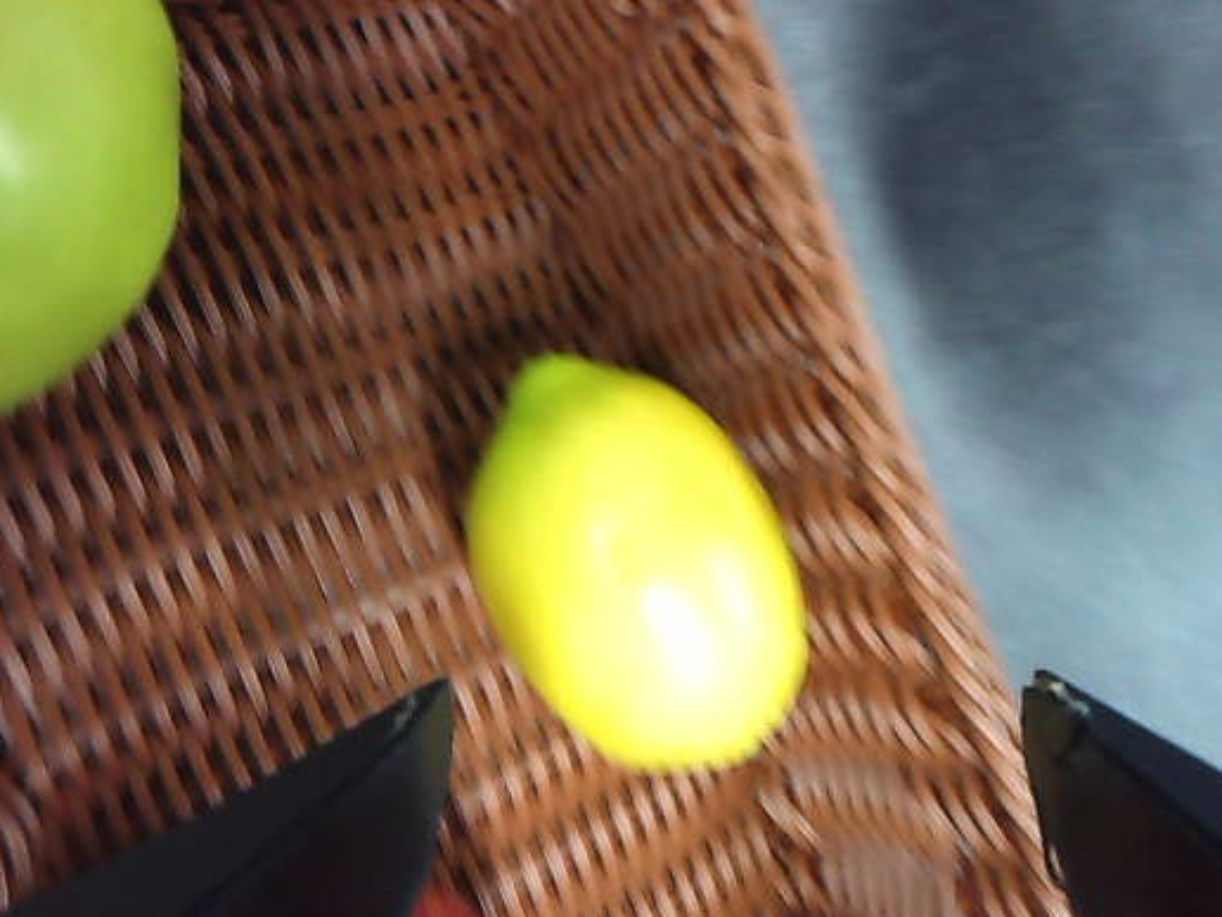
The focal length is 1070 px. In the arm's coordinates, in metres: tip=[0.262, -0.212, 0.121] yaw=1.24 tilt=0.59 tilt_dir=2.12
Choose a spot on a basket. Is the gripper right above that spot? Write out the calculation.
Basket: pixel (325, 399)
Spot straight below the gripper: (618, 678)
Offset right in the image ≈ -0.046 m
Offset up in the image ≈ 0.053 m
Image right, in the arm's axes = (cos(yaw), sin(yaw)) = (cos(1.24), sin(1.24)) = (0.325, 0.946)
Image up, in the arm's axes = (-sin(yaw), cos(yaw)) = (-0.946, 0.325)
Move = offset right * image right + offset up * image up = -0.046 * (0.325, 0.946) + 0.053 * (-0.946, 0.325) = (-0.065, -0.026) m
New position = tip + move = (0.262, -0.212) + (-0.065, -0.026) = (0.197, -0.238) m
Length of the move = sqrt((-0.065)^2 + (-0.026)^2) = 0.070 m
Lined up (within 0.02 m)? 0.070 >= 0.02, so no
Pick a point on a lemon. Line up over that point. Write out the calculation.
Lemon: pixel (635, 567)
Spot straight below the gripper: (618, 678)
Offset right in the image ≈ 0.001 m
Offset up in the image ≈ 0.018 m
Image right, in the arm's axes = (cos(yaw), sin(yaw)) = (cos(1.24), sin(1.24)) = (0.325, 0.946)
Image up, in the arm's axes = (-sin(yaw), cos(yaw)) = (-0.946, 0.325)
Move = offset right * image right + offset up * image up = 0.001 * (0.325, 0.946) + 0.018 * (-0.946, 0.325) = (-0.017, 0.007) m
New position = tip + move = (0.262, -0.212) + (-0.017, 0.007) = (0.245, -0.205) m
Length of the move = sqrt((-0.017)^2 + 0.007^2) = 0.018 m
Lined up before moving (within 0.02 m)? 0.018 < 0.02, so yes
